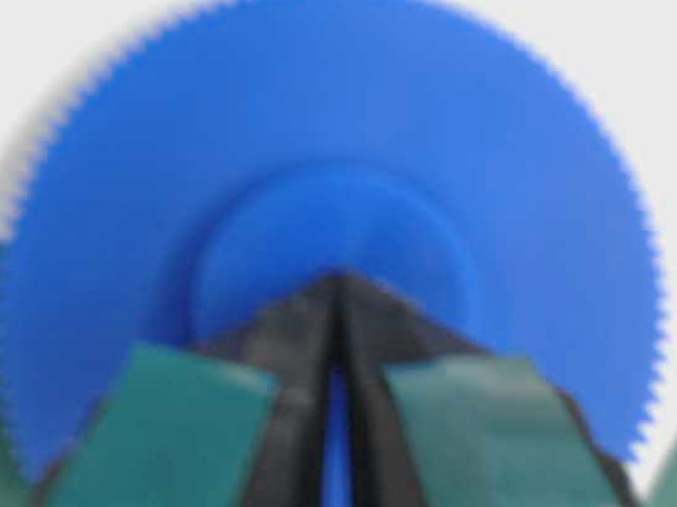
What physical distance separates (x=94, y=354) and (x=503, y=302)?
0.081 metres

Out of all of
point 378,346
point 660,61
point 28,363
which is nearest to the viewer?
point 378,346

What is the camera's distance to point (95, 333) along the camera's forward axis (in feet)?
0.503

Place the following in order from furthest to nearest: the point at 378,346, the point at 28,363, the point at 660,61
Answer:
1. the point at 660,61
2. the point at 28,363
3. the point at 378,346

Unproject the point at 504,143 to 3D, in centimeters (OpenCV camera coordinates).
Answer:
(3.3, -2.2, 15.8)

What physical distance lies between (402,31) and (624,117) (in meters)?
0.059

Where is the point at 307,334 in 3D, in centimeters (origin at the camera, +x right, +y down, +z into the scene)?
(-0.4, 1.1, 10.7)

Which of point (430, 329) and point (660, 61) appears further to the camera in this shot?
point (660, 61)

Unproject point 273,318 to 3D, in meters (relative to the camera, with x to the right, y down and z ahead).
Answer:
(-0.009, 0.009, 0.113)

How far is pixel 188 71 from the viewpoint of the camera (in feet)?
0.505

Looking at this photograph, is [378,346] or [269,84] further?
[269,84]

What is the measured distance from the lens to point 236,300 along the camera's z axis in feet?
0.502

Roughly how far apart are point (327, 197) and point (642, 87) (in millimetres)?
82

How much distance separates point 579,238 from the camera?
159 mm

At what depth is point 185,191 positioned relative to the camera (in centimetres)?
15.4

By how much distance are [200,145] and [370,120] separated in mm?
34

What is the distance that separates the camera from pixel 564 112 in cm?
15.9

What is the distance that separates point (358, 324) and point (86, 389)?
69mm

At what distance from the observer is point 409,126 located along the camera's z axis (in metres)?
0.157

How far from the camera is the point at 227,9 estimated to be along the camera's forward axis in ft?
0.506

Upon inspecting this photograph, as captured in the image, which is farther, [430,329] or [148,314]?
[148,314]

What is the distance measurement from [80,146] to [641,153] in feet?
0.397

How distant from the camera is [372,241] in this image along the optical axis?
15.4 cm
